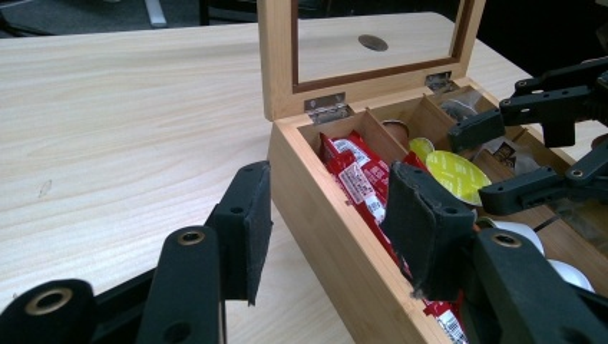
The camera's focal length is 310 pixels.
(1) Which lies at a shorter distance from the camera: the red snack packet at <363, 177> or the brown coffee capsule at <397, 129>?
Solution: red snack packet
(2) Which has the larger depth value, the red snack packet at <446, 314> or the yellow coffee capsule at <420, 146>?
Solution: yellow coffee capsule
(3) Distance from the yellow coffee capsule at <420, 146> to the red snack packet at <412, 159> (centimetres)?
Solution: 5.5
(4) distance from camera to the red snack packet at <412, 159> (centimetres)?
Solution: 21.9
